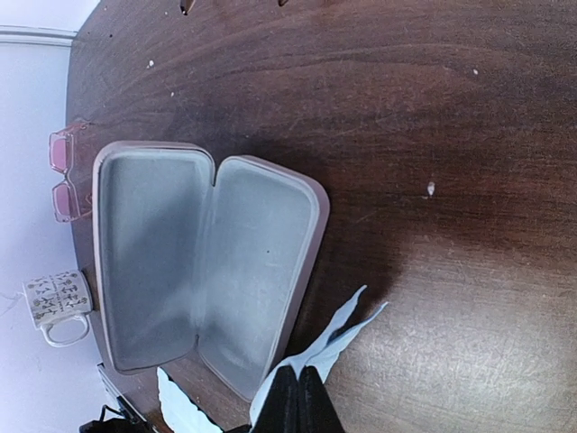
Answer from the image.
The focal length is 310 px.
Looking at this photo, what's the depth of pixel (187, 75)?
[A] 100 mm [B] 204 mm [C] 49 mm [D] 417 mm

[B]

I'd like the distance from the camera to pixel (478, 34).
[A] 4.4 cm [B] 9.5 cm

[B]

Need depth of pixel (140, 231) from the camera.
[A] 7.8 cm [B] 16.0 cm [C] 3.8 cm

[B]

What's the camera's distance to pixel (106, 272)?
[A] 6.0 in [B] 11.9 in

[A]

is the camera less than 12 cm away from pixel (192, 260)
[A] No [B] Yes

[A]

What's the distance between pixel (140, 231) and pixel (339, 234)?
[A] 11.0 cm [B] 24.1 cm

[A]

